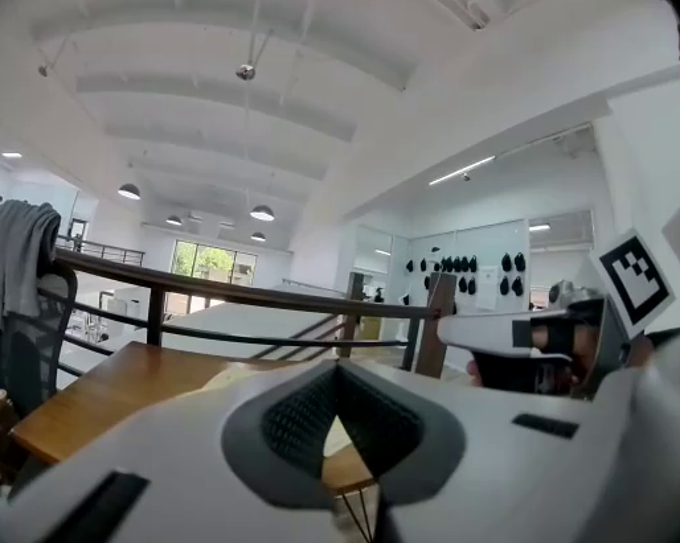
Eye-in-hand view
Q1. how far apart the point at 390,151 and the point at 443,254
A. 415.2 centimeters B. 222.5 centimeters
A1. B

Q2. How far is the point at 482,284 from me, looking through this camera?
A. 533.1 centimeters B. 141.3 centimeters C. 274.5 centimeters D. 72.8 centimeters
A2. C

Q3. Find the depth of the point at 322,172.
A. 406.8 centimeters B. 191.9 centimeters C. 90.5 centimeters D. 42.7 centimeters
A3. A

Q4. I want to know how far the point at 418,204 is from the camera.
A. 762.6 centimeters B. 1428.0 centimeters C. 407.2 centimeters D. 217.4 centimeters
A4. C

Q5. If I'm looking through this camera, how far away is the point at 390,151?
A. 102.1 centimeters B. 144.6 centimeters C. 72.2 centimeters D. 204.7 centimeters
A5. D

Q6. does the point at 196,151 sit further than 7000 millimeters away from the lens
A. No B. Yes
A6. A

